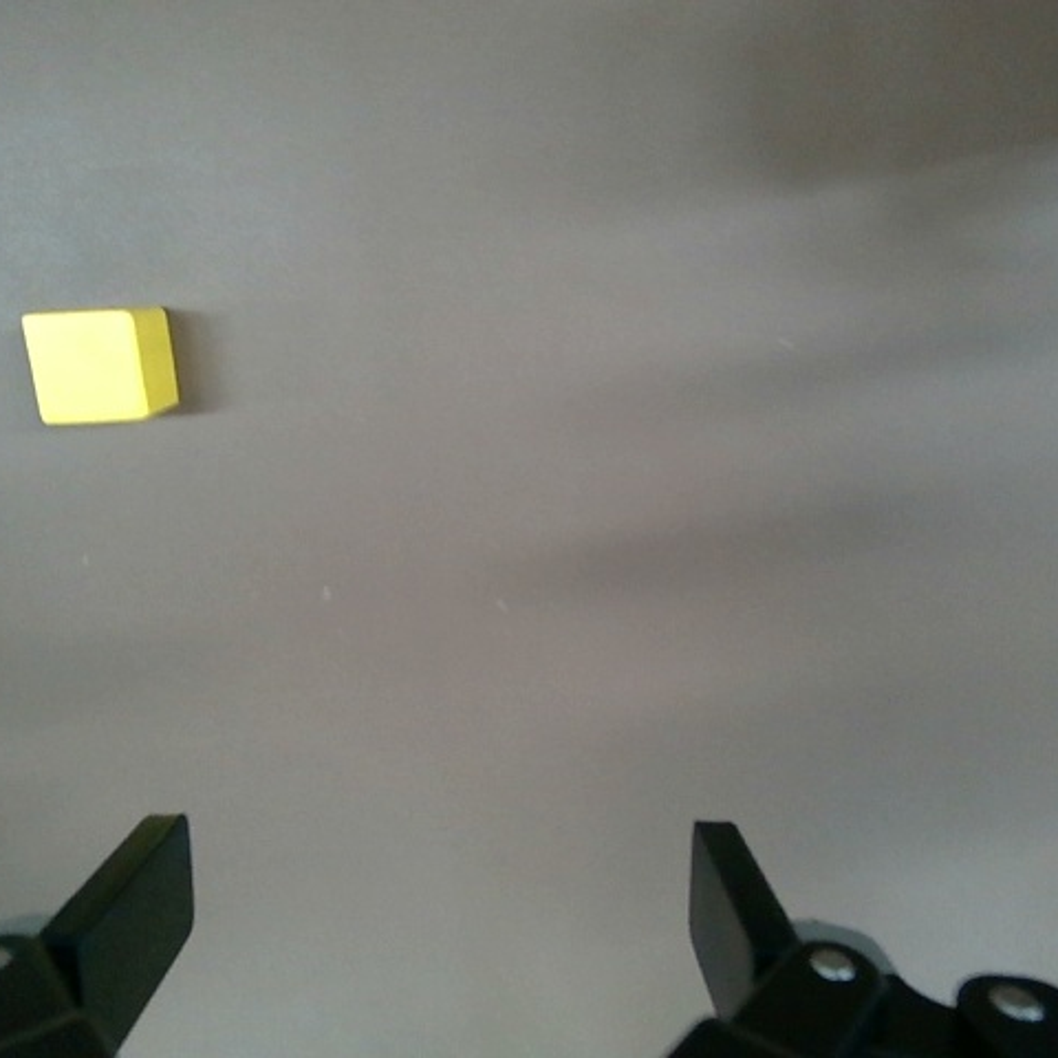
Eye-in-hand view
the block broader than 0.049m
yes
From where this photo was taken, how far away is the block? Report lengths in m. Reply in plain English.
The block appears at a camera distance of 0.383m.
